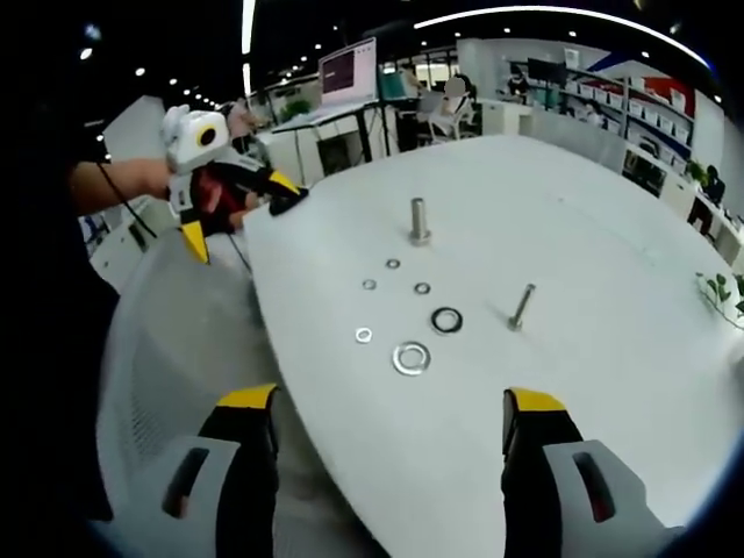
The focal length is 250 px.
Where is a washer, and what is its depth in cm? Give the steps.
Pixel: (416, 348)
Endpoints: (392, 359), (430, 359)
Apparent size = 430 - 392 = 38 px
Physical size ≈ 3.7 cm
Depth = focal length × physical size / apparent size = 250 × 3.7 / 38 = 24.3 cm
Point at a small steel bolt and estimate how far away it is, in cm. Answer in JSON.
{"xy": [420, 235], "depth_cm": 33.9}
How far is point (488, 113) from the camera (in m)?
2.423
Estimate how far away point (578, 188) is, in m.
0.444
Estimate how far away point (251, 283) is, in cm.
36.9
